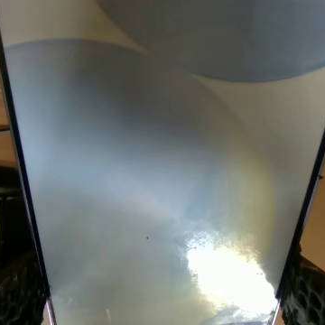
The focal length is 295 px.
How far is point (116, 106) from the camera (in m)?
0.065
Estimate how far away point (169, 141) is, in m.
0.069
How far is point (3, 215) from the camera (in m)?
0.374
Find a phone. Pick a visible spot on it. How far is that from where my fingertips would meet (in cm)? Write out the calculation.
Where the fingertips would meet: pixel (166, 266), depth ≈ 9.5 cm
Phone: pixel (169, 181), depth ≈ 7.3 cm
Forward = object depth - fingertip depth = 7.3 - 9.5 = -2.2 cm
Right of the fingertips ≈ 0.1 cm
Down from the fingertips ≈ -2.9 cm
Total distance = √(forward² + right² + down²) = √((-2.2)² + 0.1² + (-2.9)²) = 3.6 cm
